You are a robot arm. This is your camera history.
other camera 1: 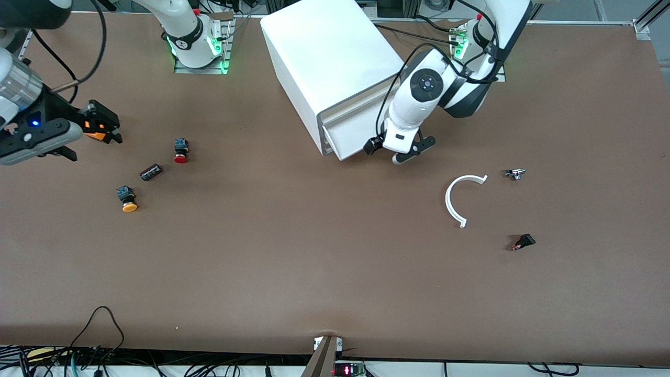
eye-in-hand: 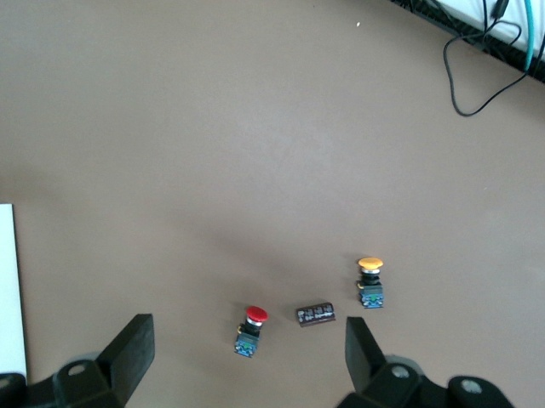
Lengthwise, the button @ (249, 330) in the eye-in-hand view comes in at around 3 inches.
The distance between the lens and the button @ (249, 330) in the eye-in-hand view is 22 inches.
